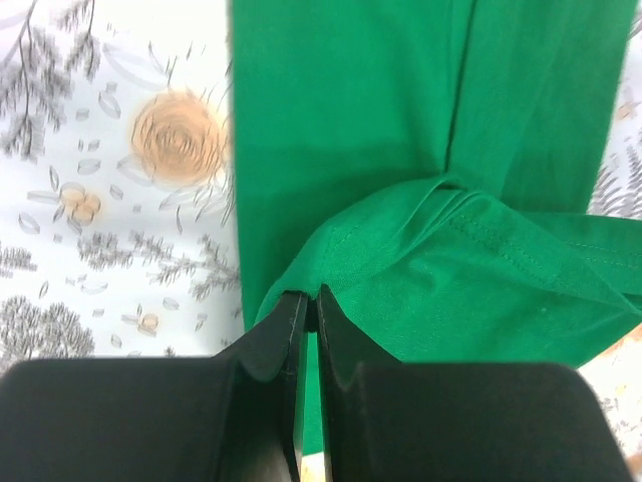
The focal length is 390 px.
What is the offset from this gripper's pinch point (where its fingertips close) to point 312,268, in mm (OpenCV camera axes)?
(1, -9, 7)

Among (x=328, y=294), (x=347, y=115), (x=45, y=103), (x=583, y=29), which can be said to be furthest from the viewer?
(x=583, y=29)

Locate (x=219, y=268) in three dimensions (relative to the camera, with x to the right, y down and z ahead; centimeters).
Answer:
(-4.8, 1.2, 20.1)

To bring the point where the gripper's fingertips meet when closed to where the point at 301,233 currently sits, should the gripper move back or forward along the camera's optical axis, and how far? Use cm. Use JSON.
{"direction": "forward", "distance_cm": 4.9}

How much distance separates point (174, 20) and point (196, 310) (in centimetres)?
13.4

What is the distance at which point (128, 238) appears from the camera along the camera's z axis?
0.182 metres

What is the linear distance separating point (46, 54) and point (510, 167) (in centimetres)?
22.4

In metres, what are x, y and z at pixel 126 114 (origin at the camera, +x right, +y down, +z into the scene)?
(-0.078, -0.054, 0.164)

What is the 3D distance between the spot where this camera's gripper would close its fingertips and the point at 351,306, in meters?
0.050

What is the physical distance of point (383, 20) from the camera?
0.568 feet

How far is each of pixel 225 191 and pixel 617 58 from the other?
0.231m

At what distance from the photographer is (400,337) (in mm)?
221

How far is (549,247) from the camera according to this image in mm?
194

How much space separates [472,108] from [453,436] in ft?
0.654

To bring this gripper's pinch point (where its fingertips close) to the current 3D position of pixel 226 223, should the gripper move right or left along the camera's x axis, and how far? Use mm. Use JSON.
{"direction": "left", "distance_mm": 41}

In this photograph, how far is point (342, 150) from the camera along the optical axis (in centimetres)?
19.0

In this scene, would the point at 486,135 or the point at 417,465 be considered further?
the point at 486,135

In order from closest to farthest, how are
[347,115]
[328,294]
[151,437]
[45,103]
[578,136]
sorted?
[151,437] < [328,294] < [45,103] < [347,115] < [578,136]

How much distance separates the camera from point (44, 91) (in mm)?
153

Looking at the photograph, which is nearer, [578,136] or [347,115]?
[347,115]

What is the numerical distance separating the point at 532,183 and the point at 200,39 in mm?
194

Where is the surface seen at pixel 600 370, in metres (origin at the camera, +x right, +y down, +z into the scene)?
(0.249, 0.108, 0.336)

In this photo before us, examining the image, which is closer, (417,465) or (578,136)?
(417,465)

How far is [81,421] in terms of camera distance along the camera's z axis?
0.030 meters

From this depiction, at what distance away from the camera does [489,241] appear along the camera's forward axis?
0.189 meters

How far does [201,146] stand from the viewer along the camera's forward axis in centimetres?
17.7
